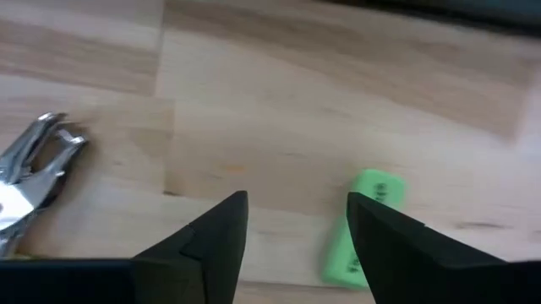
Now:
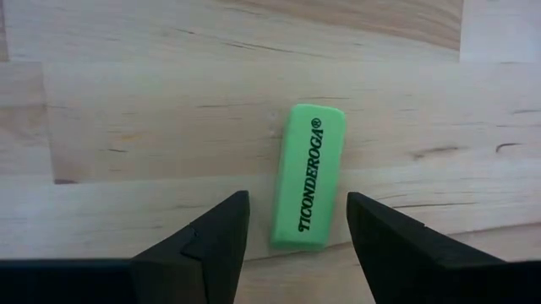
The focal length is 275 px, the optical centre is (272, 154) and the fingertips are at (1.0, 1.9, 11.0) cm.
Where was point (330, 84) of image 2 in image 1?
[397, 154]
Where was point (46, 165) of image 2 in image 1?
[160, 178]
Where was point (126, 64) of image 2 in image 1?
[238, 111]
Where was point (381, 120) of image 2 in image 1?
[435, 191]
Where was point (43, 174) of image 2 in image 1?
[156, 184]
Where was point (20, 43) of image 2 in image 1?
[165, 84]
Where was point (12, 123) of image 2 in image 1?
[144, 142]
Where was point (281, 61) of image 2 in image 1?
[360, 129]
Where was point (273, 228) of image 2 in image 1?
[325, 265]
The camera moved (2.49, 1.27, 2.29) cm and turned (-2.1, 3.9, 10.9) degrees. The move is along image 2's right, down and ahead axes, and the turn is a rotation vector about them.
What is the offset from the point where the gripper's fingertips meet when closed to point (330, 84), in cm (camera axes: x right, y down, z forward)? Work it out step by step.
In image 1: (397, 154)
Lens distortion: small
Corrected for the turn = (397, 154) rotated by (2.1, -3.9, -10.9) degrees = (372, 123)
Shift in x = 372 − 330 = 42 px
Pixels from centre = 372 − 272 = 100 px
Depth = (focal length × move right − pixels from centre × move ahead) ÷ shift = (275 × 2.49 − 100 × 2.29) ÷ 42 = (684.75 − 229) ÷ 42 = 455.75 ÷ 42 = 10.9 cm
Right of the camera = (x − centre x) × depth ÷ focal length = (330 − 272) × 10.9 ÷ 275 = 2.3 cm
Down from the camera = (y − centre y) × depth ÷ focal length = (84 − 154) × 10.9 ÷ 275 = -2.8 cm
Offset = (right, down, depth) − fingertips = (2.3, -2.8, 10.9) − (1.0, 1.9, 11.0) = (1.3, -4.7, -0.1) cm
Between the fingers? no
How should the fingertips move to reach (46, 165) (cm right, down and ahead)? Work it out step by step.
In image 1: (160, 178)
Lens distortion: small
Corrected for the turn = (160, 178) rotated by (2.1, -3.9, -10.9) degrees = (144, 192)
Shift in x = 144 − 46 = 98 px
Pixels from centre = 144 − 272 = -128 px
Depth = (focal length × move right − pixels from centre × move ahead) ÷ shift = (275 × 2.49 − (-128) × 2.29) ÷ 98 = (684.75 − (-293.12)) ÷ 98 = 977.87 ÷ 98 = 10.0 cm
Right of the camera ≈ -8.4 cm
Down from the camera ≈ 0.4 cm
Offset = (right, down, depth) − fingertips = (-8.4, 0.4, 10.0) − (1.0, 1.9, 11.0) = (-9.4, -1.5, -1.0) cm
Between the fingers? no
